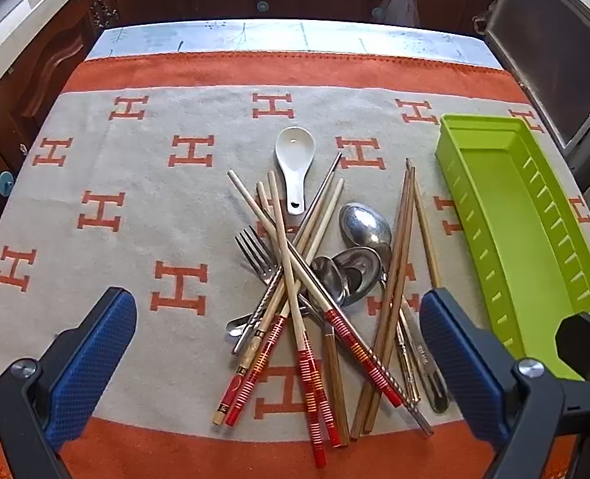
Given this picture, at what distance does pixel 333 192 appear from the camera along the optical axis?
1.156 ft

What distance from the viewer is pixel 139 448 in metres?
0.229

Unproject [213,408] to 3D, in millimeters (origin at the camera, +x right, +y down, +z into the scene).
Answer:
(-57, 127, 251)

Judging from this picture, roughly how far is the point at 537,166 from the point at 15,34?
679 mm

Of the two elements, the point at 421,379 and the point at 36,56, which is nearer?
the point at 421,379

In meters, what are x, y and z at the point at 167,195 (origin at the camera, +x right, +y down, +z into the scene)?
(-0.121, -0.040, 0.339)

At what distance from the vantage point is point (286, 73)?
1.438 feet

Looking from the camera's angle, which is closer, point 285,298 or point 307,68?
point 285,298

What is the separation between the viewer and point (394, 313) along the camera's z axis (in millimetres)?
282

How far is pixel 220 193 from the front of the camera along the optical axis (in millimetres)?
344

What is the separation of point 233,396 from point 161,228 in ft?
0.536

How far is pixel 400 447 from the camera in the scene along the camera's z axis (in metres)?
0.242

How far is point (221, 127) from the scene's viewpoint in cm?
38.6

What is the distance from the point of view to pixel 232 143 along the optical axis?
375mm

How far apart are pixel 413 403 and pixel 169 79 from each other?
444mm

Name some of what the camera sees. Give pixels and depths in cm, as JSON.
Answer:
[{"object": "fork", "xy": [265, 270], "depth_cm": 30.7}, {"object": "white ceramic spoon", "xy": [295, 158], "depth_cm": 36.7}, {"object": "long green tray", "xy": [519, 225], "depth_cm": 34.0}]

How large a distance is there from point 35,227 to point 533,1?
119.7cm

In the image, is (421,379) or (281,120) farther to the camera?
(281,120)
